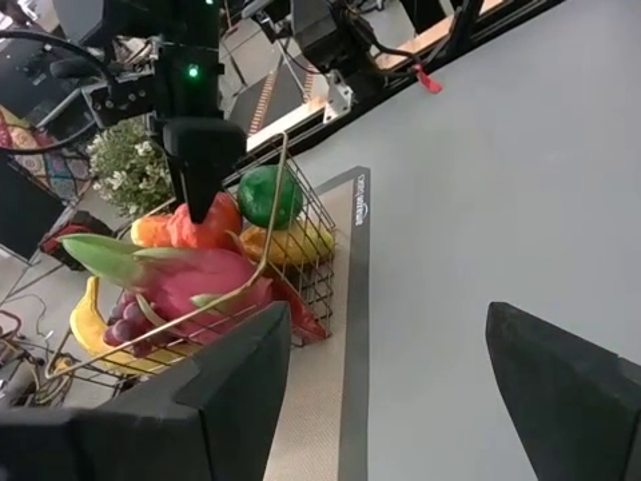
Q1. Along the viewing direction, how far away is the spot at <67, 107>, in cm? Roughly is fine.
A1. 375 cm.

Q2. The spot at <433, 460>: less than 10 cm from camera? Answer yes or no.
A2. No.

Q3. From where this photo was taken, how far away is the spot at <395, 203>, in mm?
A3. 481 mm.

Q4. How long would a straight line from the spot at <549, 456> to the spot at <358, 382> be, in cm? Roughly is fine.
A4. 29 cm.

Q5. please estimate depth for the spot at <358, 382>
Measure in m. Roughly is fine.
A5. 0.36 m.

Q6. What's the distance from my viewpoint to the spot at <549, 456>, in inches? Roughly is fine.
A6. 3 in.

